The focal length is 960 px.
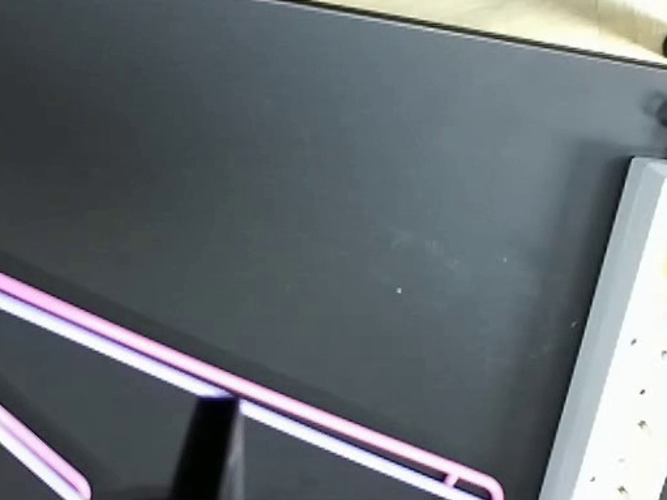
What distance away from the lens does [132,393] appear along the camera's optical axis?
0.48 meters

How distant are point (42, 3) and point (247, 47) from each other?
8.8 cm

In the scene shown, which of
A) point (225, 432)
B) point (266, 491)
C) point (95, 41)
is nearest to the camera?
point (225, 432)

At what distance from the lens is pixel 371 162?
1.511 feet

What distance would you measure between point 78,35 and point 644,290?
0.943 feet

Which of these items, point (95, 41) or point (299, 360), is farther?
point (299, 360)

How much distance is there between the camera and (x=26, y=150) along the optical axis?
43.5 cm

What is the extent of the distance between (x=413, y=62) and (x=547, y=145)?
80mm

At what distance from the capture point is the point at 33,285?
17.99 inches

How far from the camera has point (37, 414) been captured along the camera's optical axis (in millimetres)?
481

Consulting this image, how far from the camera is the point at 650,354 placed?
0.48 m

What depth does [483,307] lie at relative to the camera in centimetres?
49.6

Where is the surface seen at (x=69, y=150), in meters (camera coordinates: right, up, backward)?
(-0.119, 0.044, -0.437)

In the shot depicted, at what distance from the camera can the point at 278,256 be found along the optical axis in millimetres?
470

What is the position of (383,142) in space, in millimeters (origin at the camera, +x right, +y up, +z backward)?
(23, 50, -458)

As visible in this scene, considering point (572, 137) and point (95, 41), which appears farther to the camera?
point (572, 137)

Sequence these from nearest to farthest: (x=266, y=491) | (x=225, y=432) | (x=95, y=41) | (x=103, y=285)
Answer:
(x=225, y=432) < (x=95, y=41) < (x=103, y=285) < (x=266, y=491)

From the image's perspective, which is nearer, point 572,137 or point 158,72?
point 158,72

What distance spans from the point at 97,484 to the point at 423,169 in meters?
0.24

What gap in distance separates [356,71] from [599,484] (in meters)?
0.26

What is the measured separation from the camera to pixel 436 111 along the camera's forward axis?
17.99 inches

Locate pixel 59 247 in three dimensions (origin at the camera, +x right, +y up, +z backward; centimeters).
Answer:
(-12.9, 0.1, -45.2)

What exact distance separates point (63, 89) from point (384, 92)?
14.4 cm
